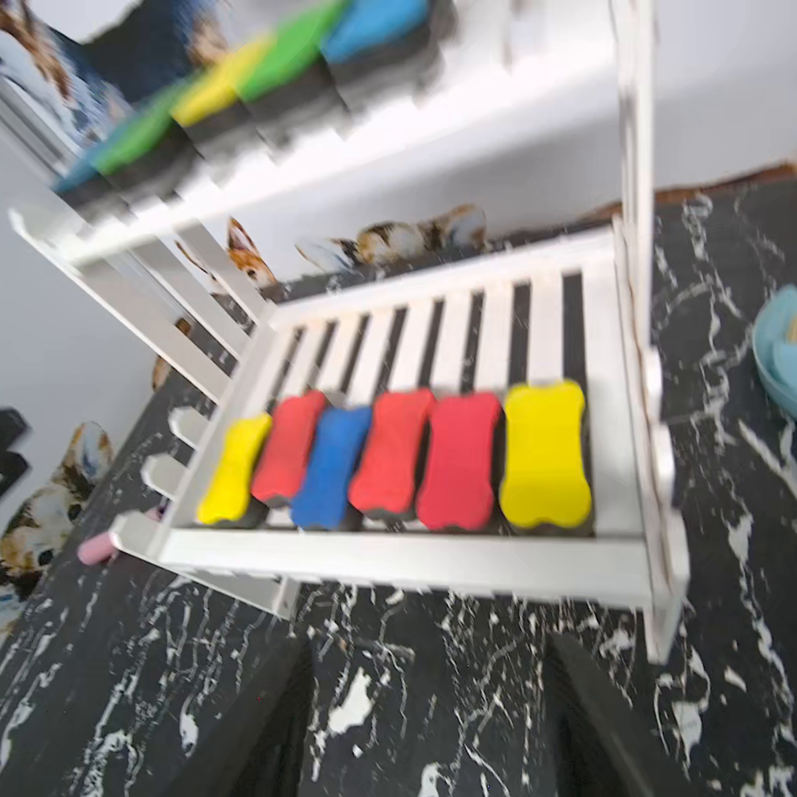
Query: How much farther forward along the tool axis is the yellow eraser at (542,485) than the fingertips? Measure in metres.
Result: 0.099 m
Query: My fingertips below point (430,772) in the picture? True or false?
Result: false
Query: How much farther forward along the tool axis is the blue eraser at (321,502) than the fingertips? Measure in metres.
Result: 0.129 m
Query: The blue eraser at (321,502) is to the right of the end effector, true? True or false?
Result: false
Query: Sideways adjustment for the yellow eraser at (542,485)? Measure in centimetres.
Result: right by 4.9 cm
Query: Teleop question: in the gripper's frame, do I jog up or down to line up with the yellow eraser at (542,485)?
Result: down
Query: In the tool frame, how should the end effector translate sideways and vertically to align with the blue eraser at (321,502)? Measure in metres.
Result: left by 0.059 m; down by 0.063 m
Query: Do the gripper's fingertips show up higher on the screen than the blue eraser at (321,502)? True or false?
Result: false
